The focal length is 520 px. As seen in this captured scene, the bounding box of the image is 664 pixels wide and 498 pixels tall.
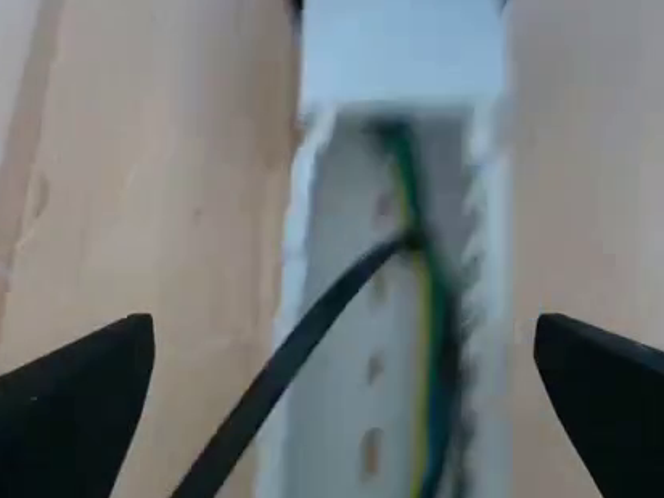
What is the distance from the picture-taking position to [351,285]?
6.40 inches

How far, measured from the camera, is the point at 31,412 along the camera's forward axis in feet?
0.202

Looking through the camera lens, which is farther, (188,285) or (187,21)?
(187,21)

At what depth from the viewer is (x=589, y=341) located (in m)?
0.090

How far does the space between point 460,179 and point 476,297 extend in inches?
1.50

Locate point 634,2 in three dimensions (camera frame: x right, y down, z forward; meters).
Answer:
(0.103, -0.085, 0.188)

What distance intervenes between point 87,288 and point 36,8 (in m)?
0.121

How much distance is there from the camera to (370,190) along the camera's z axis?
6.71 inches

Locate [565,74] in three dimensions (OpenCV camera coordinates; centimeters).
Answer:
(7.8, -5.9, 18.2)

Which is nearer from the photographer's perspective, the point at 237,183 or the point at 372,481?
the point at 372,481

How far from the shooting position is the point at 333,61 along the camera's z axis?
13.4 centimetres

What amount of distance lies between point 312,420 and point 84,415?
88 millimetres

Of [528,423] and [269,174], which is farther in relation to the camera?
[269,174]

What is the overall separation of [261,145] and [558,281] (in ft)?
0.342

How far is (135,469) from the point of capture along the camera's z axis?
0.151 metres

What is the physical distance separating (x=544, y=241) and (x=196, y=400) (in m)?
0.118

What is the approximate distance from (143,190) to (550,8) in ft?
0.511

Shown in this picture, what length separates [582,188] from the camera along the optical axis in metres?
0.170

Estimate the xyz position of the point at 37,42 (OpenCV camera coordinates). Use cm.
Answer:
(-11.6, -8.1, 19.4)

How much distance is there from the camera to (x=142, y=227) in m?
0.172

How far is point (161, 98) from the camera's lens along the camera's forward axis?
7.30 inches
